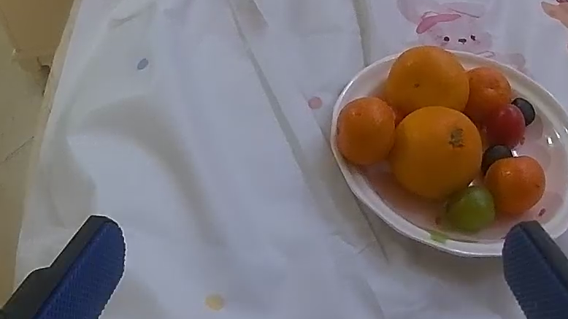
> Imagine showing someone this image flipped left-to-right; which object would they see farther left, the red fruit located at (506, 124) or the small orange located at (368, 117)?
the red fruit
> Someone meant to say 'the right one' of the red fruit located at (506, 124) and the small orange located at (368, 117), as the camera sees them, but said 'the left one' by mistake. Which did they intend, the small orange located at (368, 117) or the red fruit located at (506, 124)?
the red fruit
